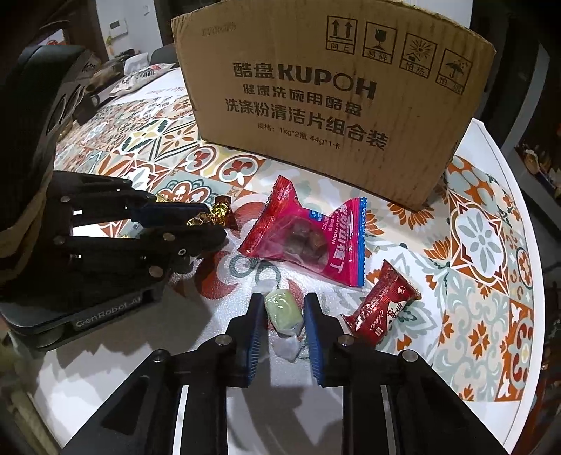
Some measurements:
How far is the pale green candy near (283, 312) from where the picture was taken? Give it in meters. 0.115
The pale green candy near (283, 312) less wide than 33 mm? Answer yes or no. Yes.
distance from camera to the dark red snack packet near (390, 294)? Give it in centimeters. 10.8
